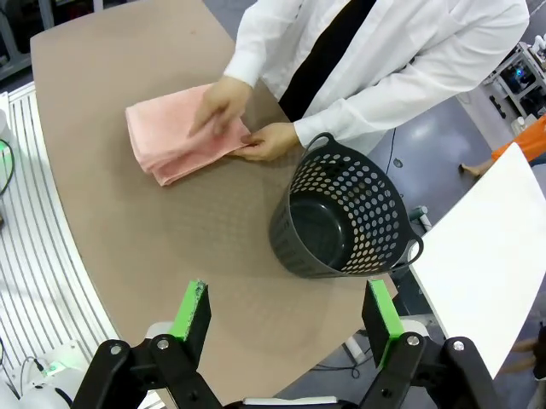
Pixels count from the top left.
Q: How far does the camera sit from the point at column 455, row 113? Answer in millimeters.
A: approx. 2654 millimeters
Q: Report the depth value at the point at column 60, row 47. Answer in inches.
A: approx. 26.3 inches
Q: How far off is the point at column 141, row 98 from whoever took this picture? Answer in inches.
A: approx. 27.1 inches
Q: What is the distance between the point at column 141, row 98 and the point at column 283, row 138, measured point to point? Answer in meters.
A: approx. 0.373 meters
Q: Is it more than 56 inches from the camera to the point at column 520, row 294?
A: no
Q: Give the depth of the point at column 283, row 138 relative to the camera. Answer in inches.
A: approx. 26.2 inches
